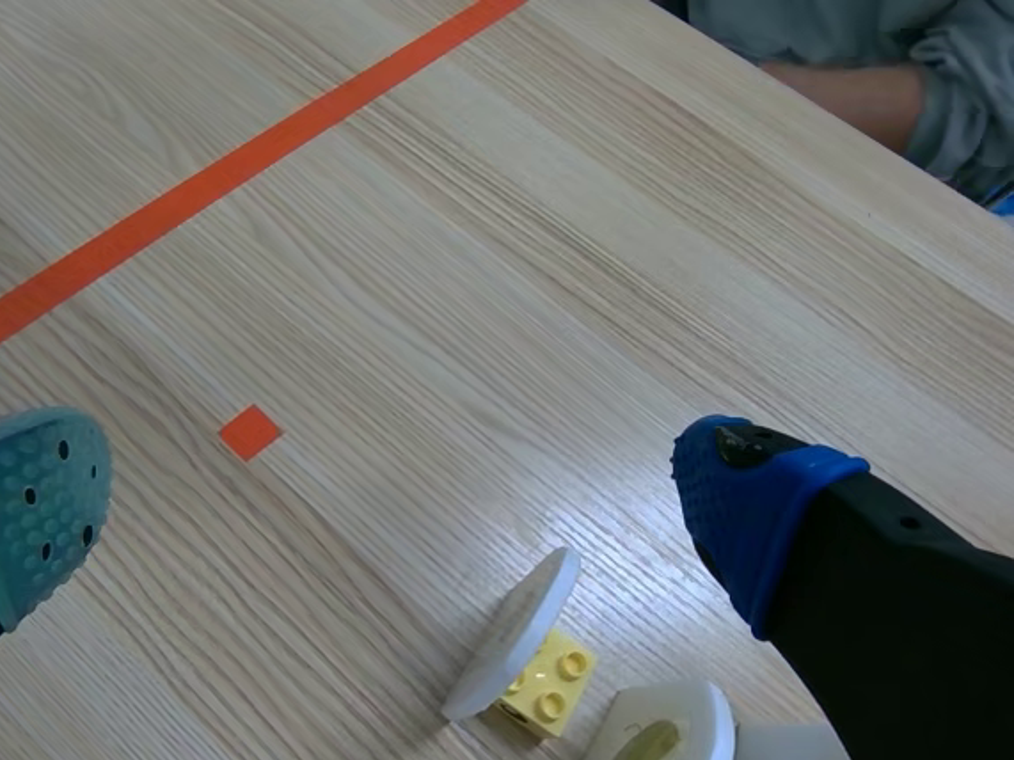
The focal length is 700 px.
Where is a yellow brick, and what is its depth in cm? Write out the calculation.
Position in the image: (542, 700)
Opposite edges: (523, 725), (582, 647)
Size in pixels = sqrt((582 - 523)^2 + (725 - 647)^2) = 98 px
True size ≈ 3.4 cm
Depth = focal length * true size / size in pixels = 700 * 3.4 / 98 = 24.3 cm
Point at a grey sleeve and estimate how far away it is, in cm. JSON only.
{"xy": [965, 132], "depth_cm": 57.0}
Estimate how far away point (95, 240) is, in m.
0.321
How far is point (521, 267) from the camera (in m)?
0.347
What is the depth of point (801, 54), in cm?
59.4
